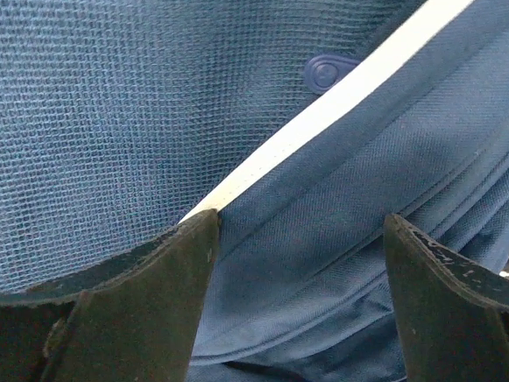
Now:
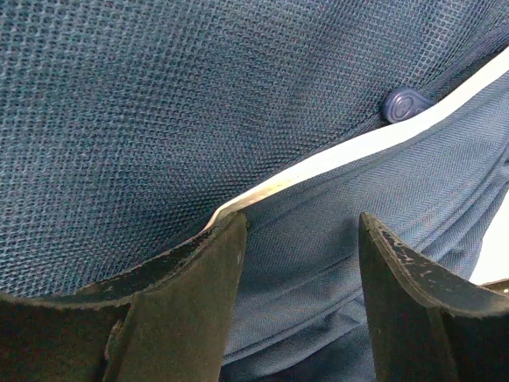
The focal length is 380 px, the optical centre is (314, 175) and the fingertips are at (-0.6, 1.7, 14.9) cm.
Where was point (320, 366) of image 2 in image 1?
[355, 349]
